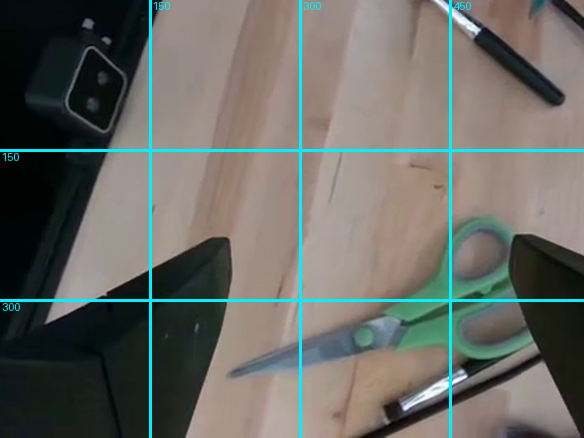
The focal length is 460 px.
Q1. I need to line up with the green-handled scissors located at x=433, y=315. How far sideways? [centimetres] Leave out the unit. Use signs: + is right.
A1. 4.2

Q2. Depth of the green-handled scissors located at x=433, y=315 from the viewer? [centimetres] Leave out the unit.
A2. 25.9

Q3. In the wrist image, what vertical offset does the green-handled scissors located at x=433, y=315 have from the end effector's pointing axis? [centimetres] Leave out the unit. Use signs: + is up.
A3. -10.6

